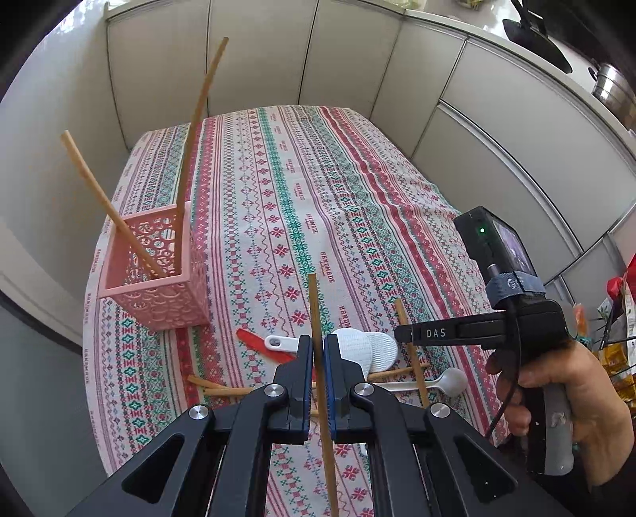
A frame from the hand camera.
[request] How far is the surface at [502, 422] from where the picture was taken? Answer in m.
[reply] 0.228 m
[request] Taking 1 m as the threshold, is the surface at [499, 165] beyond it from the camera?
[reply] no
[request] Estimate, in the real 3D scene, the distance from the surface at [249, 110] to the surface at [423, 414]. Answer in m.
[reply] 0.663 m
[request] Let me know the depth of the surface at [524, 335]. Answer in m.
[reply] 0.108 m
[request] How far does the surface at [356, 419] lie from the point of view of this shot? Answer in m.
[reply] 0.069 m
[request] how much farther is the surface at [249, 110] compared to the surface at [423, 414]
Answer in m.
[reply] 0.423 m
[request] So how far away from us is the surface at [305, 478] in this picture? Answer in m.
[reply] 0.177 m
